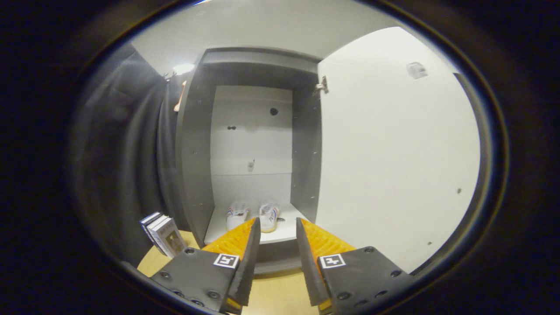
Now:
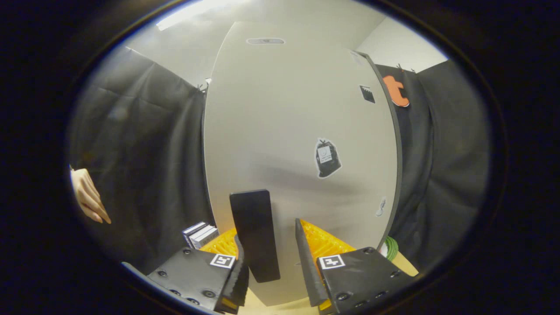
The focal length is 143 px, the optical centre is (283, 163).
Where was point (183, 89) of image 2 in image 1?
[149, 77]
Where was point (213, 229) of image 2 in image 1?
[168, 219]
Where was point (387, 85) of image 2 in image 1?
hidden
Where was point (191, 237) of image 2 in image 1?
[149, 227]
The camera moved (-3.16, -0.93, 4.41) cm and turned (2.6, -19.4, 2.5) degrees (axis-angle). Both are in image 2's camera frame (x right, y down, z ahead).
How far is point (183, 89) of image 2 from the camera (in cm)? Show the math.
Match in image 1: (149, 77)
Lens distortion: too large to triangulate
Estimated depth ≈ 69.8 cm
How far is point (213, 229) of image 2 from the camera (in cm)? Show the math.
Match in image 1: (168, 219)
Lens distortion: too large to triangulate
Estimated depth ≈ 52.1 cm
